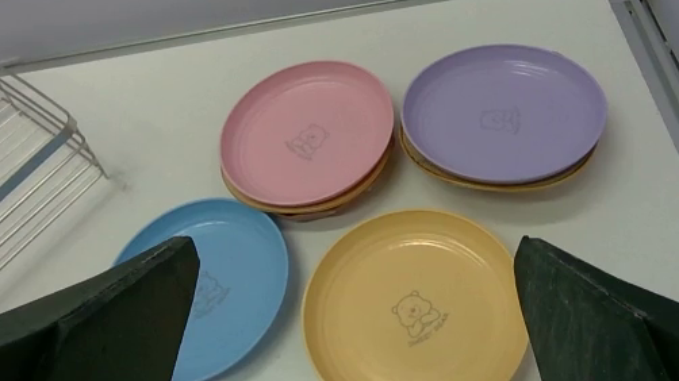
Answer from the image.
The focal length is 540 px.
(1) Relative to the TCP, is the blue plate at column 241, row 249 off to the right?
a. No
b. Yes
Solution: a
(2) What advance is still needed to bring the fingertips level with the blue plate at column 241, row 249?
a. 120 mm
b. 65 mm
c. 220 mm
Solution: c
